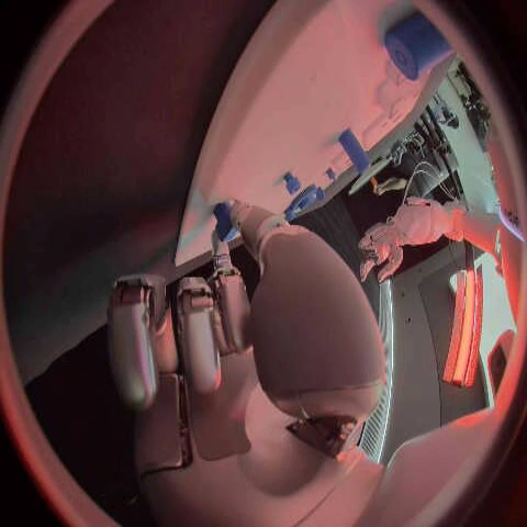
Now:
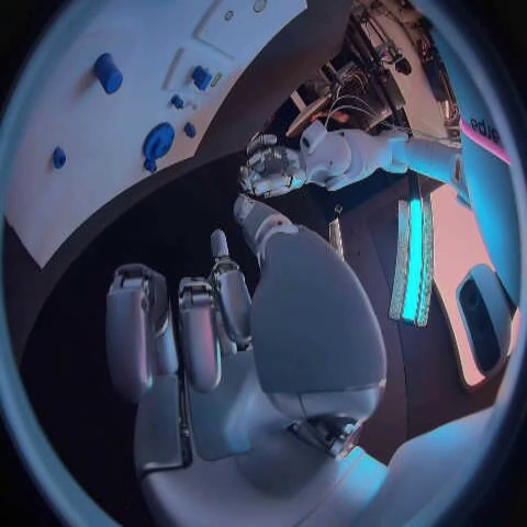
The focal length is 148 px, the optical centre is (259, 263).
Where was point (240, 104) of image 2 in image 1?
[346, 176]
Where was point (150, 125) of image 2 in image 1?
[310, 185]
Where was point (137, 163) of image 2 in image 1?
[284, 209]
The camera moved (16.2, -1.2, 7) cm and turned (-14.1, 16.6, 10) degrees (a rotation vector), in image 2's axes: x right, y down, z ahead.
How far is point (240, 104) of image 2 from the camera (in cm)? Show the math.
Same point in image 1: (346, 176)
Lens distortion: too large to triangulate
Depth ~ 31.1 cm
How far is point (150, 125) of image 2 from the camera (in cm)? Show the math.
Same point in image 1: (310, 185)
Lens distortion: too large to triangulate
Depth ~ 15.1 cm
